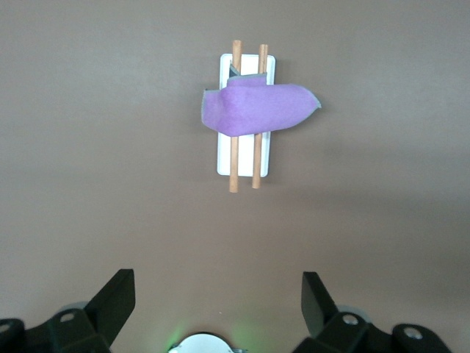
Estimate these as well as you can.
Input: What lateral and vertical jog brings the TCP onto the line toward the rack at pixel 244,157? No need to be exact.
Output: 2 cm to the right / 7 cm up.
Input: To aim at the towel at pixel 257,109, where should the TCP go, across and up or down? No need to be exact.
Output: 4 cm to the right / 15 cm up.
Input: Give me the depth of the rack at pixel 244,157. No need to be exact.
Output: About 57 cm.
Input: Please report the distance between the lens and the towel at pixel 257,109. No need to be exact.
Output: About 45 cm.
